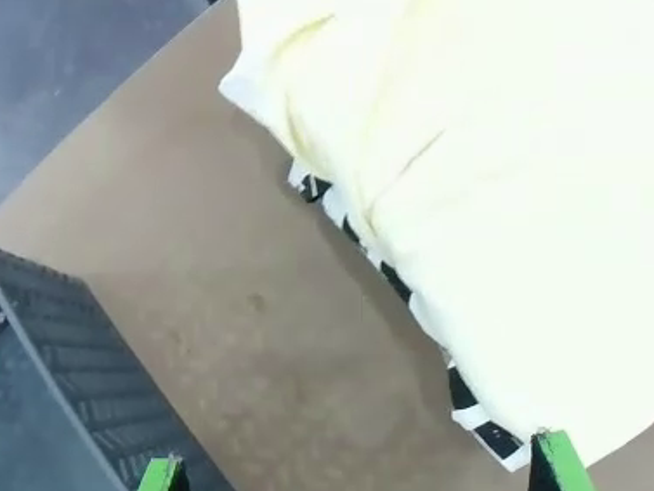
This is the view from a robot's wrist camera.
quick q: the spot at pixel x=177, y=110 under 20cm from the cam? no
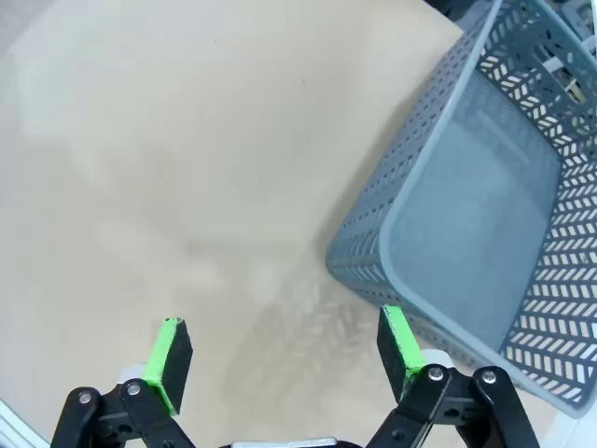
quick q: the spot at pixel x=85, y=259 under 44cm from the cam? yes
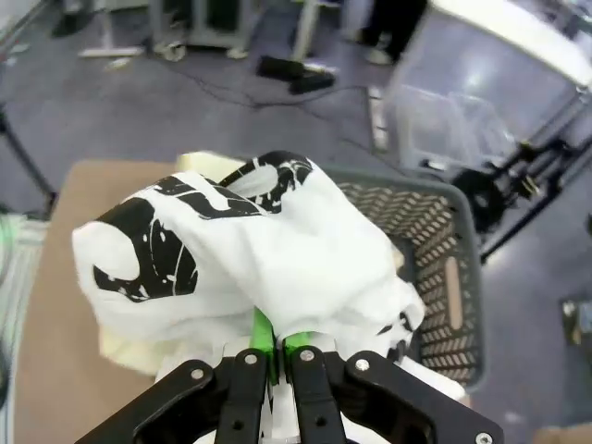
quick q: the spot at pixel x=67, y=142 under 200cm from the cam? yes
